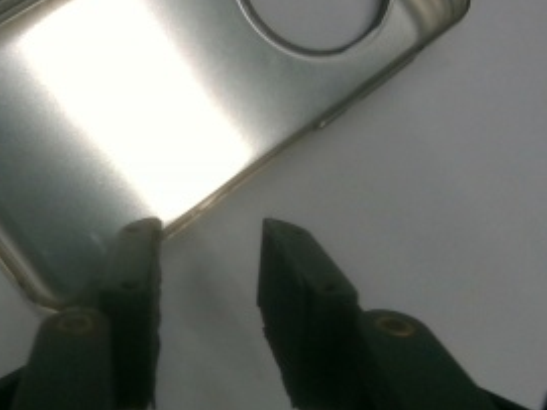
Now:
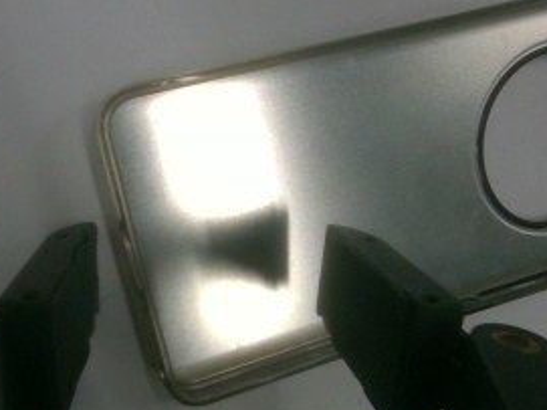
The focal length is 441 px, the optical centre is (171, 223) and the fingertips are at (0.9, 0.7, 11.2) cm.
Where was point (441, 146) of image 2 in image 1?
[213, 15]
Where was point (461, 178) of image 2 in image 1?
[244, 36]
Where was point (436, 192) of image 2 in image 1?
[227, 55]
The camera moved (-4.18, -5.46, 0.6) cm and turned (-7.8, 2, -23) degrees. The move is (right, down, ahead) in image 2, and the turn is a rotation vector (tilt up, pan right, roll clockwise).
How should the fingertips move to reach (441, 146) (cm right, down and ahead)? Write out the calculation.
Same point in image 1: (213, 15)
Lens distortion: small
Without the rotation = (213, 15) rotated by (7.8, -2, 23) degrees = (296, -27)
Disparity in y = -27 - 146 = -173 px
Pixels from centre = -27 - 223 = -250 px
Depth = (focal length * move down - pixels from centre * move ahead) / disparity = (441 * (-5.46) - (-250) * 0.6) / (-173) = (-2407.86 - (-150)) / (-173) = -2257.86 / (-173) = 13.1 cm
Right of the camera = (x - centre x) * depth / focal length = (441 - 171) * 13.1 / 441 = 8.0 cm
Down from the camera = (y - centre y) * depth / focal length = (146 - 223) * 13.1 / 441 = -2.3 cm
From the fingertips = (right, down, depth) - fingertips = (8.0, -2.3, 13.1) - (0.9, 0.7, 11.2) = (7.1, -3.0, 1.9) cm
Between the fingers? no
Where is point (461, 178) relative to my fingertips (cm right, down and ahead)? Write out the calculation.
Same point in image 1: (244, 36)
Lens distortion: small
Without the rotation = (244, 36) rotated by (7.8, -2, 23) degrees = (316, 8)
Disparity in y = 8 - 178 = -170 px
Pixels from centre = 8 - 223 = -215 px
Depth = (focal length * move down - pixels from centre * move ahead) / disparity = (441 * (-5.46) - (-215) * 0.6) / (-170) = (-2407.86 - (-129)) / (-170) = -2278.86 / (-170) = 13.4 cm
Right of the camera = (x - centre x) * depth / focal length = (461 - 171) * 13.4 / 441 = 8.8 cm
Down from the camera = (y - centre y) * depth / focal length = (178 - 223) * 13.4 / 441 = -1.4 cm
From the fingertips = (right, down, depth) - fingertips = (8.8, -1.4, 13.4) - (0.9, 0.7, 11.2) = (7.9, -2.1, 2.2) cm
Between the fingers? no
